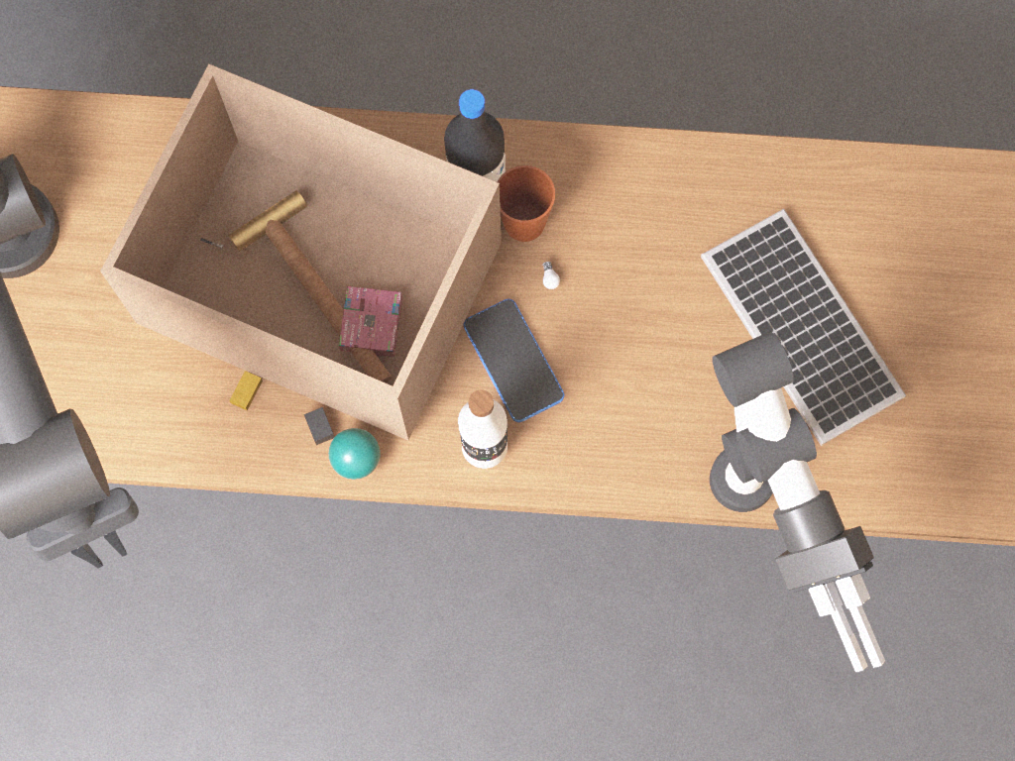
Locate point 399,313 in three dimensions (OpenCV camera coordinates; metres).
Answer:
(-0.143, -0.089, 2.475)

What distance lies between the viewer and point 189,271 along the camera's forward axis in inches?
98.46

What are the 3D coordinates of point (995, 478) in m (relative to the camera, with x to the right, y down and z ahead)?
(0.635, 0.127, 2.421)

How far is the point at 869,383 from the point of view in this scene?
2438 mm

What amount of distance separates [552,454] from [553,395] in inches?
3.05

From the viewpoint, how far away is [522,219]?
2.515m

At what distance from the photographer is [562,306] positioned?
8.158 feet

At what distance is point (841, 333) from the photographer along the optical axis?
2456 millimetres

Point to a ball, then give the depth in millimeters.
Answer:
[354,453], 2369 millimeters

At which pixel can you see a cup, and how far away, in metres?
(525, 201), 2.514 metres

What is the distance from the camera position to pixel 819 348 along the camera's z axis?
2454 millimetres

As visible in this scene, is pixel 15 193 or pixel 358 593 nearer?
pixel 15 193

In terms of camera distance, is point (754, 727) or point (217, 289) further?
point (754, 727)

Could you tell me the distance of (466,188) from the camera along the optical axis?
2.332 m

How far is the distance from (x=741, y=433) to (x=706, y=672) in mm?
1066

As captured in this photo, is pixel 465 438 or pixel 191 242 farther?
pixel 191 242

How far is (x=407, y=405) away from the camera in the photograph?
2.321 metres

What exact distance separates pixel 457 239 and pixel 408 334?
0.148 meters

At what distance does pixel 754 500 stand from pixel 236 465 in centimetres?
67.4
